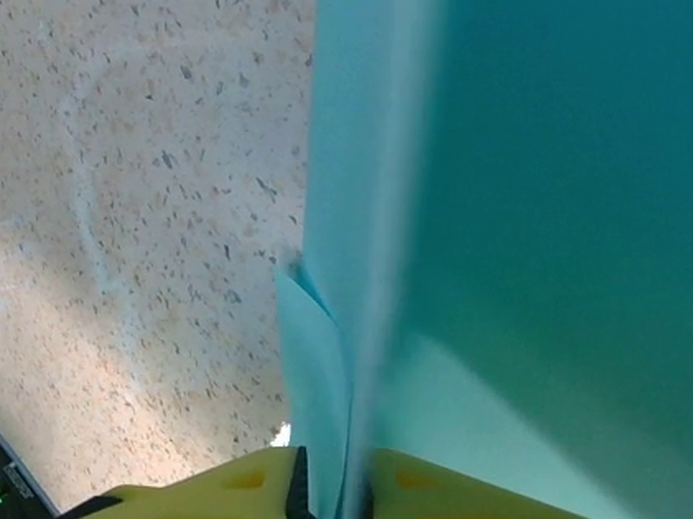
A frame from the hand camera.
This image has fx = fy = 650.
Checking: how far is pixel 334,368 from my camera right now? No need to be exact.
13 cm.

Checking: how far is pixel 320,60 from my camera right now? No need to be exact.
11 cm.

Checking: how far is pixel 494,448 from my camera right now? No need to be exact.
11 cm.

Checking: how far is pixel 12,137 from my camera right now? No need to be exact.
24 cm.

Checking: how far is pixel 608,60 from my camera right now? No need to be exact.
8 cm.

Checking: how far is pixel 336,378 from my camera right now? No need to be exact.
13 cm.

